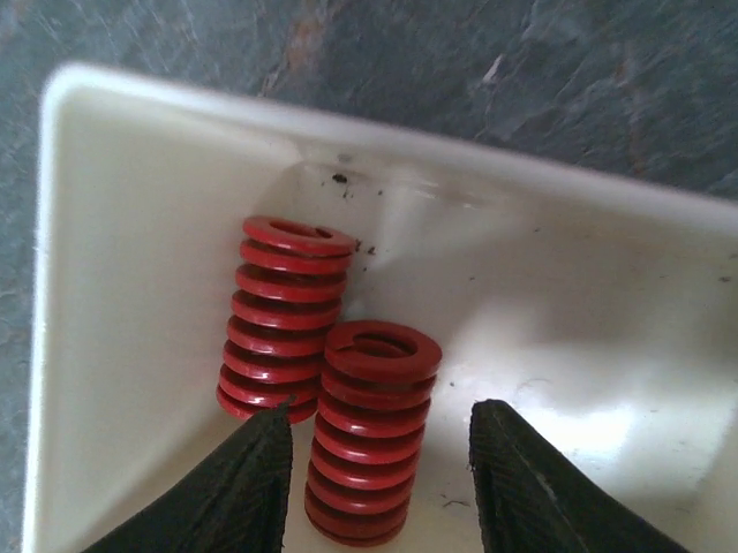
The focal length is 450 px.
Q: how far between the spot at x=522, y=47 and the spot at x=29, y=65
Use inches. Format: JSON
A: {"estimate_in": 6.7}
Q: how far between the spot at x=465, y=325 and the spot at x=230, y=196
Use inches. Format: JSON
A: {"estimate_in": 2.7}
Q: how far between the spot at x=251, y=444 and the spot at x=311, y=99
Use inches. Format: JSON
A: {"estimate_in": 3.8}
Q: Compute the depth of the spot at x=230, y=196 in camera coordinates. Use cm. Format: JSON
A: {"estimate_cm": 10.6}
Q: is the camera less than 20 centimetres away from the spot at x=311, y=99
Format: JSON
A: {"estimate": true}
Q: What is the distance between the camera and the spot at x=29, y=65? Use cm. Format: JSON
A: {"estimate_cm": 16.2}
